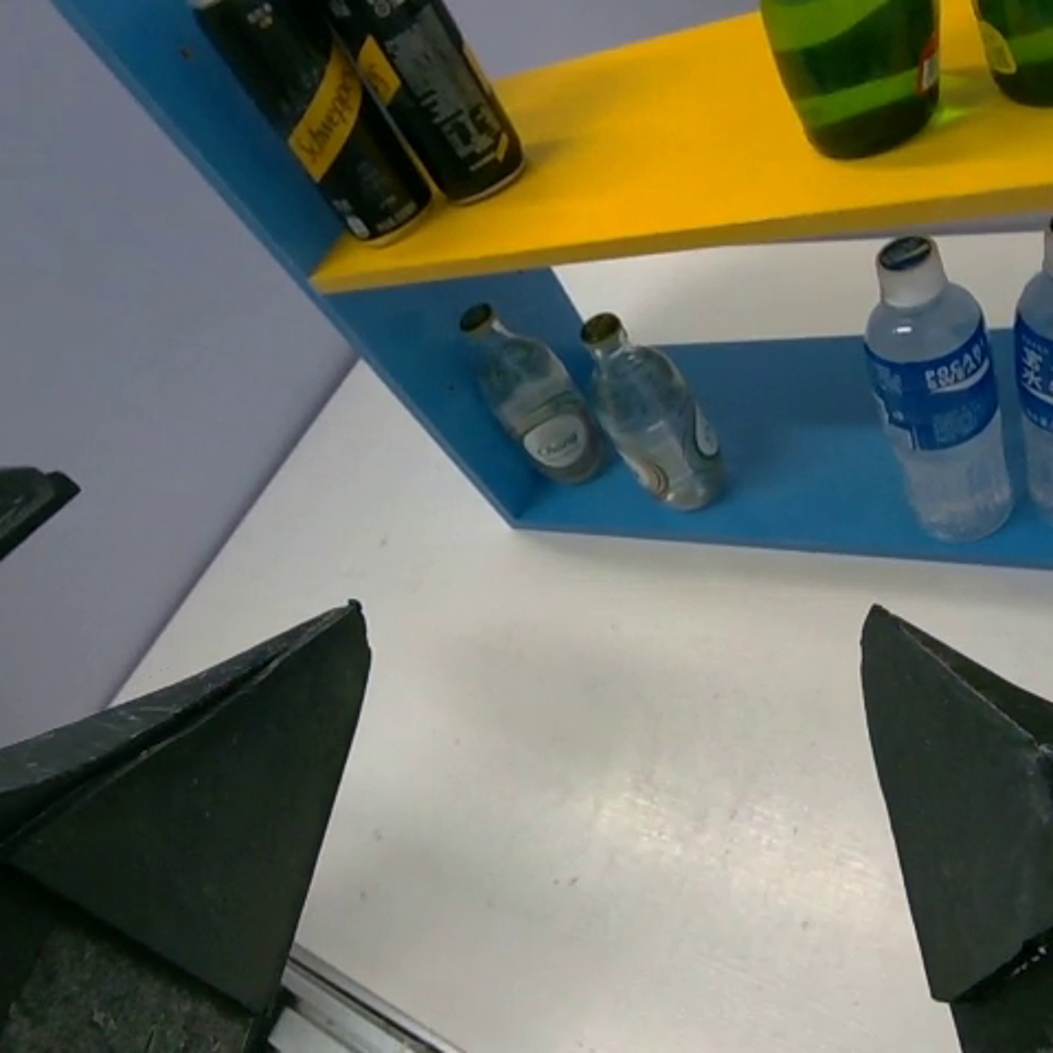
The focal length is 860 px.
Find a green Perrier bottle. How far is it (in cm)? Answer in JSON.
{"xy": [858, 60], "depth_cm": 32.8}
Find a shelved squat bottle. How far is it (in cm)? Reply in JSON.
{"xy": [926, 341], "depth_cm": 42.0}
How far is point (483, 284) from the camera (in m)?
0.67
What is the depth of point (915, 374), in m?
0.43
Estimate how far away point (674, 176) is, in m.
0.41
